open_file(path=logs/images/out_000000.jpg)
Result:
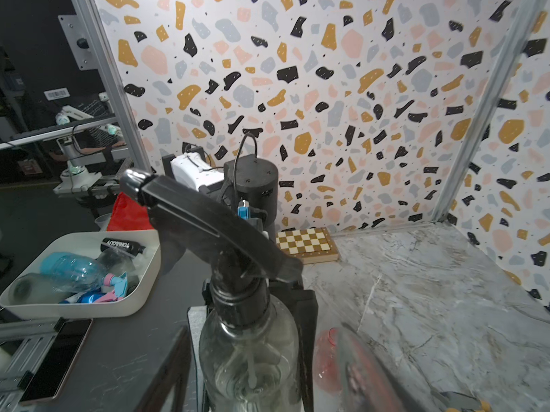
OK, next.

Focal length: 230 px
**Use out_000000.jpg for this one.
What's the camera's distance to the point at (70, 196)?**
~106.8cm

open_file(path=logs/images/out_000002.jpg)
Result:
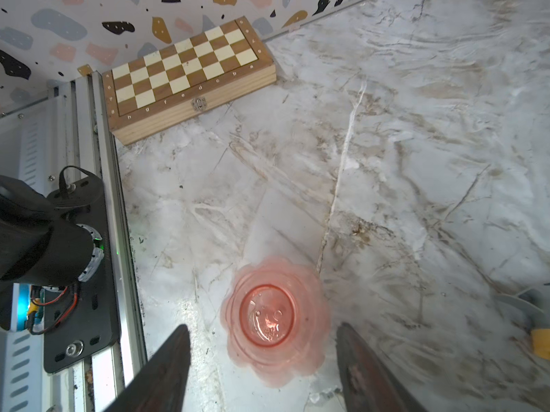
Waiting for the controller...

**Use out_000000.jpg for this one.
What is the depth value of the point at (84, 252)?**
~72.7cm

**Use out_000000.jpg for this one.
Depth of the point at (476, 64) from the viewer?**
~65.8cm

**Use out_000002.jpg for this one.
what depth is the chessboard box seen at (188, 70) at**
~32.7cm

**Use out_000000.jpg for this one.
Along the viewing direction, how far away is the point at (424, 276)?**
~68.9cm

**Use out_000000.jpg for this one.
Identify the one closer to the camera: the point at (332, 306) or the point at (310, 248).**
the point at (332, 306)

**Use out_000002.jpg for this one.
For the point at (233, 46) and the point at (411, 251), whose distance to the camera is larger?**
the point at (233, 46)

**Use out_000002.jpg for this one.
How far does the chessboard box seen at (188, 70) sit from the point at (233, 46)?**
~7.8cm

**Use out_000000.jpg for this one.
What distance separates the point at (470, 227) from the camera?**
~81.5cm

